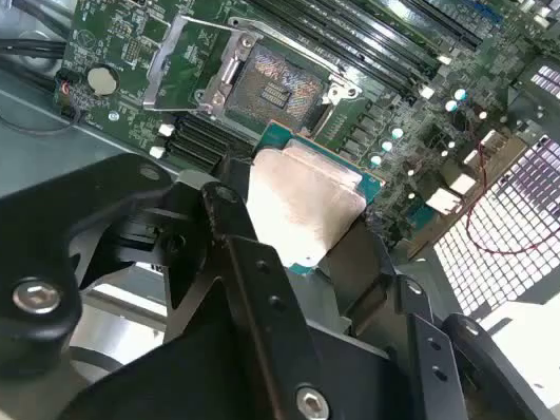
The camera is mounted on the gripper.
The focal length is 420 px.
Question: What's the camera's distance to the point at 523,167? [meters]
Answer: 0.287 m.

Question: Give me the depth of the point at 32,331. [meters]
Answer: 0.054 m.

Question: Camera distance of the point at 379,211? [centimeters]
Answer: 36.3 cm.

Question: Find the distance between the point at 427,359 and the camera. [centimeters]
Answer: 8.6 cm.

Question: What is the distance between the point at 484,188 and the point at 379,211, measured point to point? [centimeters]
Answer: 9.2 cm.

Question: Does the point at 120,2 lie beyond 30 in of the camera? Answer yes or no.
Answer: No.

